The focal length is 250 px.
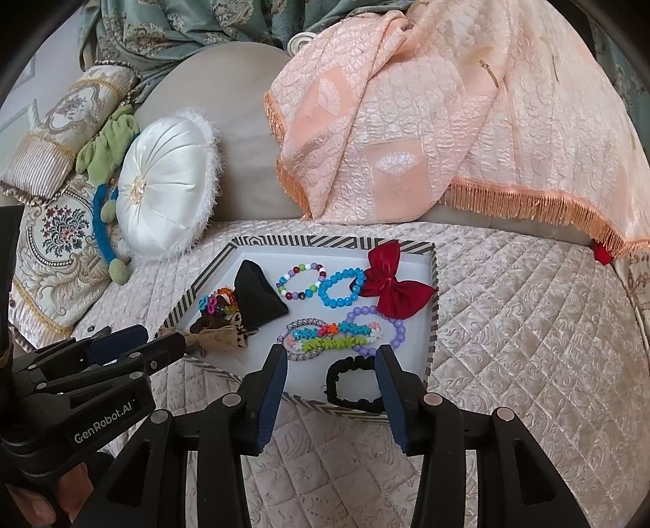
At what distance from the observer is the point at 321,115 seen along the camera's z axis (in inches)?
13.74

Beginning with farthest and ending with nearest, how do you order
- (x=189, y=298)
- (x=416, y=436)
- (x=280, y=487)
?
(x=189, y=298)
(x=280, y=487)
(x=416, y=436)

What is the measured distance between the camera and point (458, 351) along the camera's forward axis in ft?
0.756

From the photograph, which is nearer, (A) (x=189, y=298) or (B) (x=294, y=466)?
(B) (x=294, y=466)

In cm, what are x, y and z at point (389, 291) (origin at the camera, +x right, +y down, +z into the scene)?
(6.9, 0.3, 27.4)

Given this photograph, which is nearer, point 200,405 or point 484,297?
point 200,405

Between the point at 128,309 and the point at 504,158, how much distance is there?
73.1 centimetres

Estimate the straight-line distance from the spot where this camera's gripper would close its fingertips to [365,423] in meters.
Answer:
0.114

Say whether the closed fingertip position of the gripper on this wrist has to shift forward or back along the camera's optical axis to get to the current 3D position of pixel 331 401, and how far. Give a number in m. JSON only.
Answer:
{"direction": "forward", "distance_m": 0.082}

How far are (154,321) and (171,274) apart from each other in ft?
0.440

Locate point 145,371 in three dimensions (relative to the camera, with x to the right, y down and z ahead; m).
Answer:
(-0.094, 0.043, 0.099)

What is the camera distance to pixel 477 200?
0.332 m

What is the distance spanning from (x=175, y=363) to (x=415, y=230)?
1.399 ft

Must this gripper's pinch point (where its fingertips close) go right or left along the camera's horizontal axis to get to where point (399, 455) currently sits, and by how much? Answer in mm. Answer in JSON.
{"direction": "right", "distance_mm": 59}

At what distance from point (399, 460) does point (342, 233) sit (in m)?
0.360

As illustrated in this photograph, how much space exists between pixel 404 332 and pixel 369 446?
121mm

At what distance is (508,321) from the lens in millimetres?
237

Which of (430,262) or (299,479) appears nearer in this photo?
(299,479)

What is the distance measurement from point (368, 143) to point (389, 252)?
0.205m

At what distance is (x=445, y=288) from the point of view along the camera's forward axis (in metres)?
0.296

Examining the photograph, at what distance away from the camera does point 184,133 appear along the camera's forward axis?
15.76 inches

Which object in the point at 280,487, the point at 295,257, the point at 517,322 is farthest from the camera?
the point at 295,257

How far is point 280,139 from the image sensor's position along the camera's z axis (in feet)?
1.402

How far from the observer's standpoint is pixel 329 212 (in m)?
0.468

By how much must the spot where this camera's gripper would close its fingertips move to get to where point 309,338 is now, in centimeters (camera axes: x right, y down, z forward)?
(-2.1, 1.9, 14.3)

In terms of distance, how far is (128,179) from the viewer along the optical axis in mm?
448

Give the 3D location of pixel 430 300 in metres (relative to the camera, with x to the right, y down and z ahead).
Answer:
(0.116, 0.013, 0.264)
